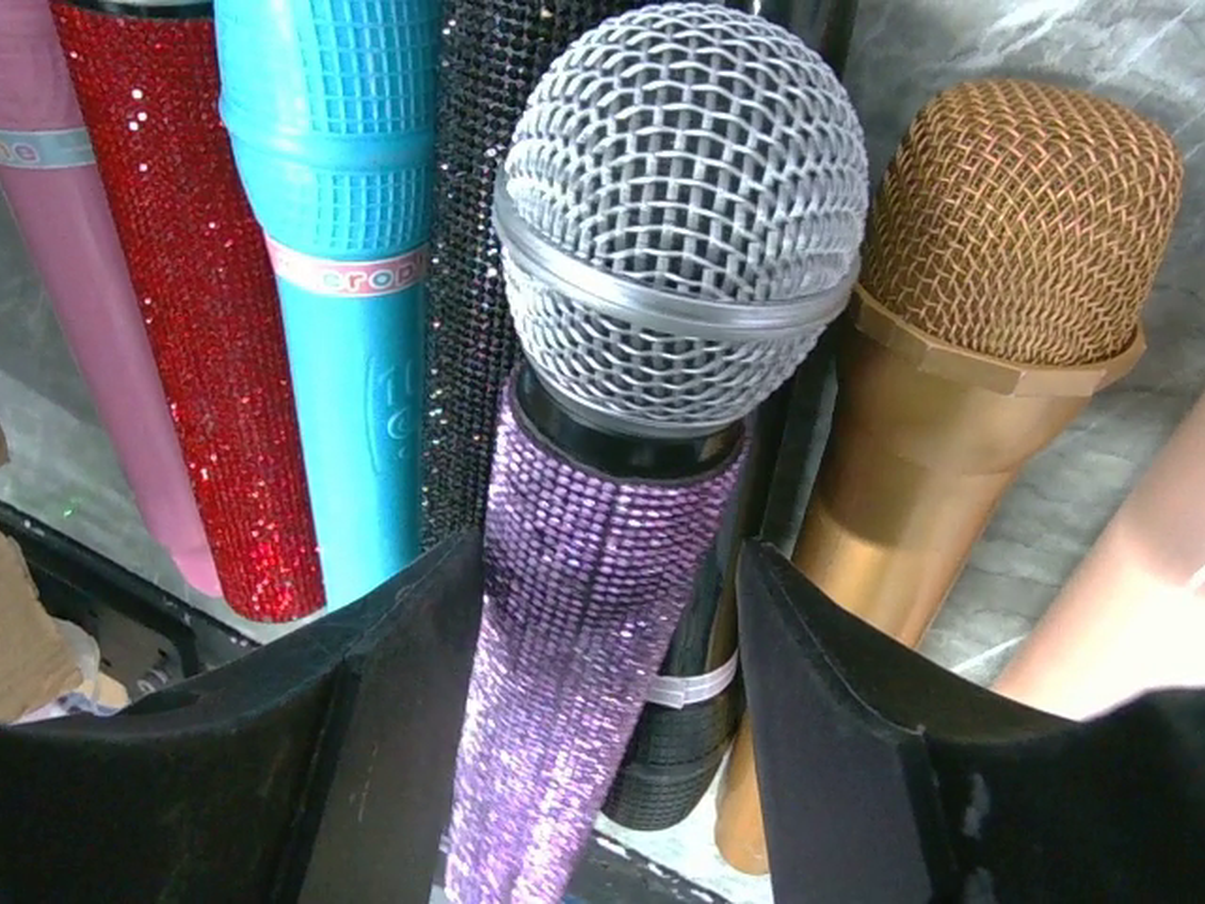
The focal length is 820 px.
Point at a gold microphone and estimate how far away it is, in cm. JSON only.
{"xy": [1021, 215], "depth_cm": 11.7}
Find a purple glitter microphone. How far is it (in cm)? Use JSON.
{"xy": [682, 183], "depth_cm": 9.7}
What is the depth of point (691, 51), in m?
0.096
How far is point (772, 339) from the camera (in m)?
0.106
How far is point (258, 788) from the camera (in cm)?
6.3
